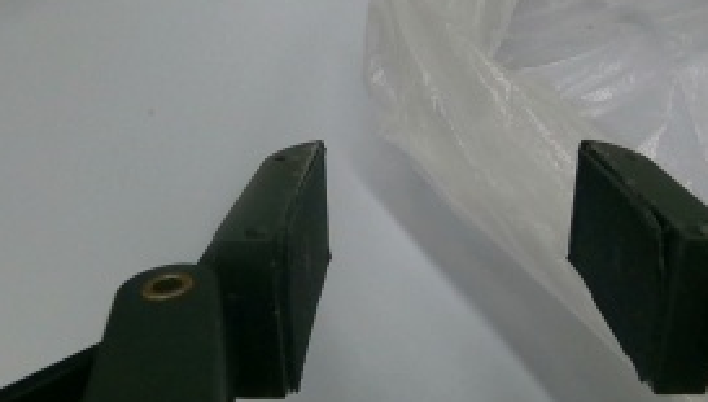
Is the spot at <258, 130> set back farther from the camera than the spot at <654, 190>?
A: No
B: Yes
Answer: B
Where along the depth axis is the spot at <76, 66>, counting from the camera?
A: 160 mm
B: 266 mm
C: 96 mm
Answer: B
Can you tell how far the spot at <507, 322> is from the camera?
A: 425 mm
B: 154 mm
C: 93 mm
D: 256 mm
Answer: B
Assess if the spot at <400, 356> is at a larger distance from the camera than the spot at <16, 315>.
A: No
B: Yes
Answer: A
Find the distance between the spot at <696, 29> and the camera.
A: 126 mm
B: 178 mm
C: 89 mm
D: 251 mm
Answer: B
